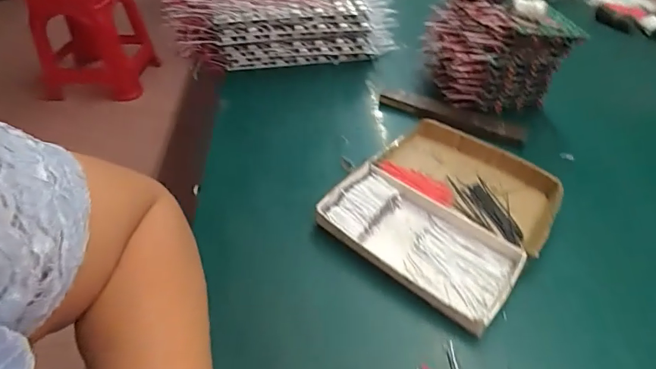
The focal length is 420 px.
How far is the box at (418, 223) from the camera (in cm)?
44.6
